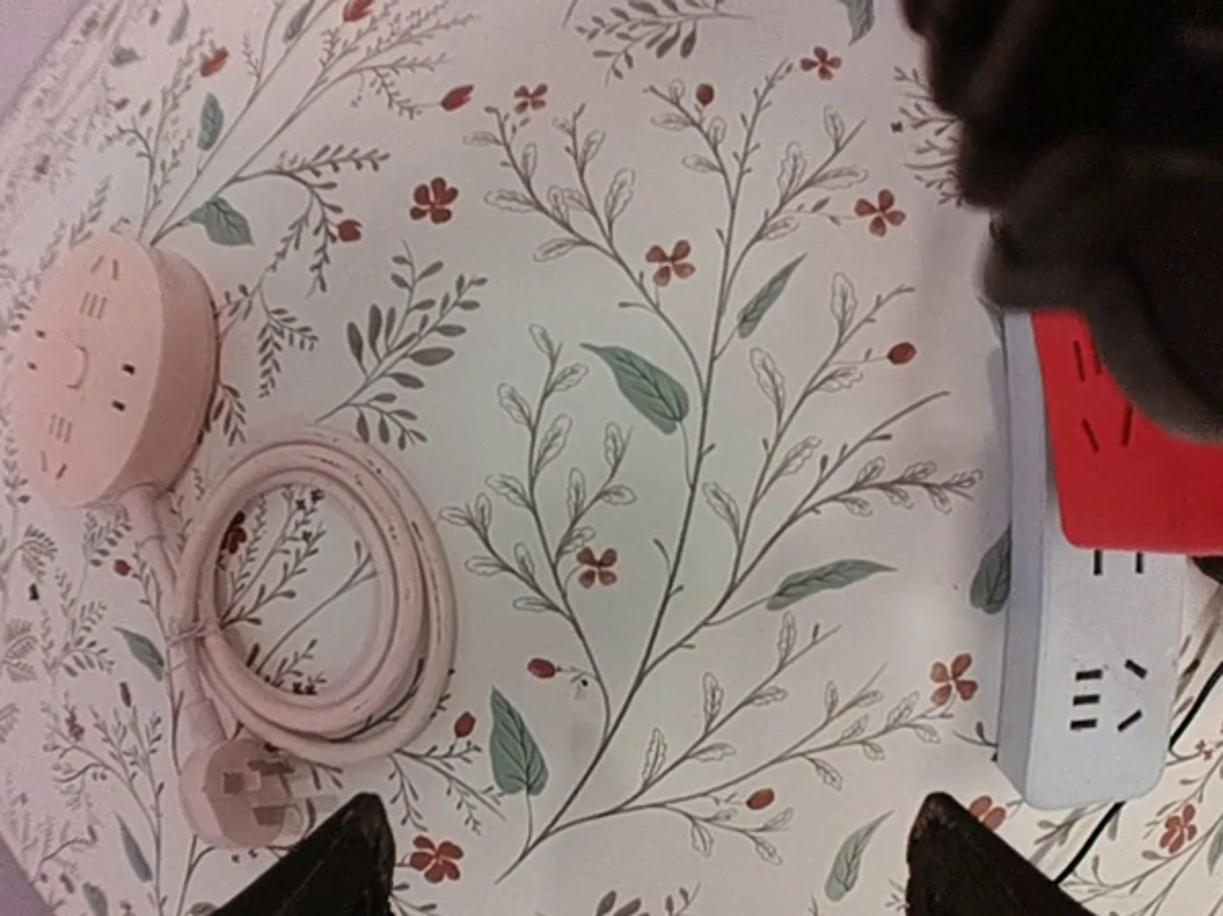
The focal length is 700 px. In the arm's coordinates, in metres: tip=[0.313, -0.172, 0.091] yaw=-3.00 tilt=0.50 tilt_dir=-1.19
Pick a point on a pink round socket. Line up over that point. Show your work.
Pink round socket: at (103, 369)
Where the gripper would land: (695, 692)
Gap right in the picture ≈ -0.197 m
Gap up in the picture ≈ 0.094 m
Picture right, in the arm's axes = (cos(yaw), sin(yaw)) = (cos(-3.00), sin(-3.00)) = (-0.990, -0.141)
Picture up, in the arm's axes = (-sin(yaw), cos(yaw)) = (0.141, -0.990)
Move = gap right * picture right + gap up * picture up = -0.197 * (-0.990, -0.141) + 0.094 * (0.141, -0.990) = (0.208, -0.065) m
New position = tip + move = (0.313, -0.172) + (0.208, -0.065) = (0.521, -0.237) m
Distance to move = sqrt(0.208^2 + (-0.065)^2) = 0.218 m
Lined up already (within 0.02 m)? 0.218 >= 0.02, so no
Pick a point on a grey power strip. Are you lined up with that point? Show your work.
Grey power strip: at (1086, 677)
Where the gripper would land: (695, 692)
Gap right in the picture ≈ 0.099 m
Gap up in the picture ≈ 0.008 m
Picture right, in the arm's axes = (cos(yaw), sin(yaw)) = (cos(-3.00), sin(-3.00)) = (-0.990, -0.141)
Picture up, in the arm's axes = (-sin(yaw), cos(yaw)) = (0.141, -0.990)
Move = gap right * picture right + gap up * picture up = 0.099 * (-0.990, -0.141) + 0.008 * (0.141, -0.990) = (-0.097, -0.022) m
New position = tip + move = (0.313, -0.172) + (-0.097, -0.022) = (0.216, -0.194) m
Distance to move = sqrt((-0.097)^2 + (-0.022)^2) = 0.099 m
Lined up (within 0.02 m)? 0.099 >= 0.02, so no
